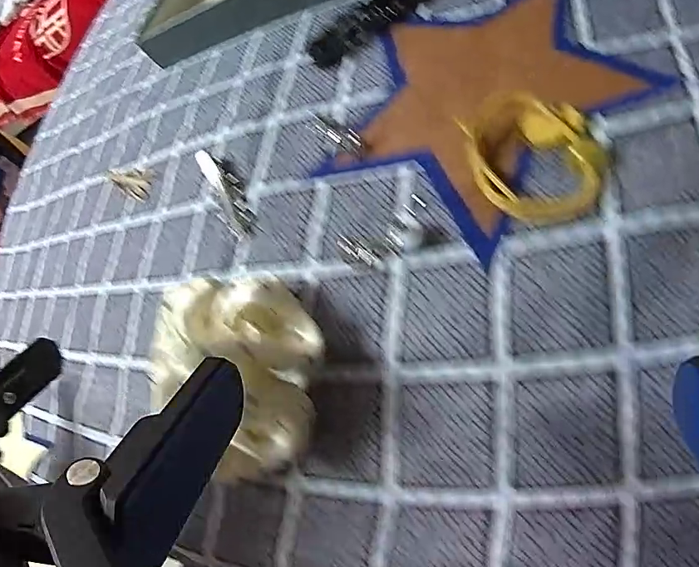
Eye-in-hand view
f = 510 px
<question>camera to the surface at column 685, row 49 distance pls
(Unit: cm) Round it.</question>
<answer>15 centimeters.</answer>
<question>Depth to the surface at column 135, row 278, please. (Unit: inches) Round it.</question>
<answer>11 inches.</answer>
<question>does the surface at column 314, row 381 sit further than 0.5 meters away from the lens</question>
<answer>No.</answer>
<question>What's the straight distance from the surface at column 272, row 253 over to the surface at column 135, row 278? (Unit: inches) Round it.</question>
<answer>4 inches.</answer>
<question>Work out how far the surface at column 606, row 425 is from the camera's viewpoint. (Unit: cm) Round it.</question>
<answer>14 centimeters.</answer>
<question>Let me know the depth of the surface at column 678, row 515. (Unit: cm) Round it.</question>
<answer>12 centimeters.</answer>
